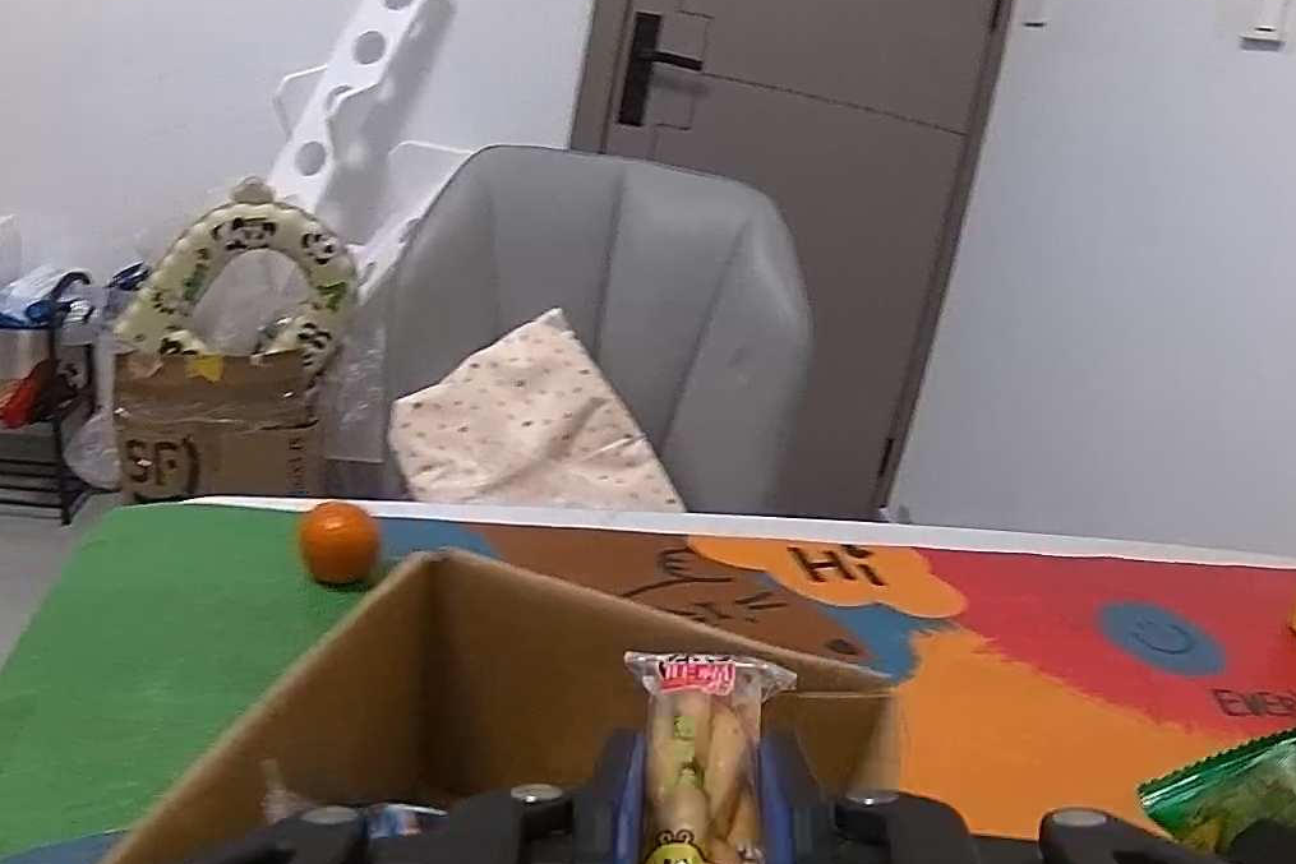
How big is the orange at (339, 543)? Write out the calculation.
Physical span ≈ 4.3 cm
Opposite edges: (339, 502), (339, 590)
Span in pixels = 590 − 502 = 88 px
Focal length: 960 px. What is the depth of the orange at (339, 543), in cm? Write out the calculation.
Depth = focal length × physical span ÷ span in pixels = 960 × 4.3 ÷ 88 = 46.9 cm
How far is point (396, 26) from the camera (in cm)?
152.5
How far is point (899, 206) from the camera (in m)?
1.973
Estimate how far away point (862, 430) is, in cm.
221.1
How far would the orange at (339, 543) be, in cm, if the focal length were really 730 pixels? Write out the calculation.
Depth = focal length × physical span ÷ span in pixels = 730 × 4.3 ÷ 88 = 35.7 cm
